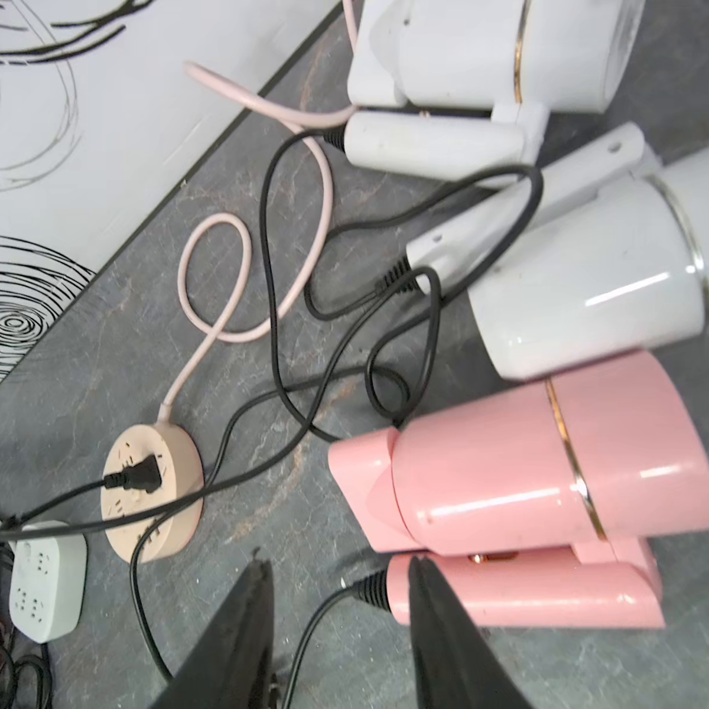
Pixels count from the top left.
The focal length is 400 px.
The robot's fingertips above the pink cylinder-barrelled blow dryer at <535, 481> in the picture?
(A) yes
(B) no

(B) no

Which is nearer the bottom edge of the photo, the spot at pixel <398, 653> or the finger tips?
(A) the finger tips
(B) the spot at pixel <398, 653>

(B) the spot at pixel <398, 653>

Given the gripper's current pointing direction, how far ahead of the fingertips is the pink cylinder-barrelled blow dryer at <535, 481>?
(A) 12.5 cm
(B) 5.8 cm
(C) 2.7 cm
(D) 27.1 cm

(B) 5.8 cm

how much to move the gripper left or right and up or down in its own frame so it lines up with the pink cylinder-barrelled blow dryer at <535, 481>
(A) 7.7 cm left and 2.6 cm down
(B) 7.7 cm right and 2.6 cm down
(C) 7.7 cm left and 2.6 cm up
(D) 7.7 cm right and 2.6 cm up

(B) 7.7 cm right and 2.6 cm down

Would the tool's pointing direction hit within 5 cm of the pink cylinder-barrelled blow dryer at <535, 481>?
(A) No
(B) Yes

(A) No

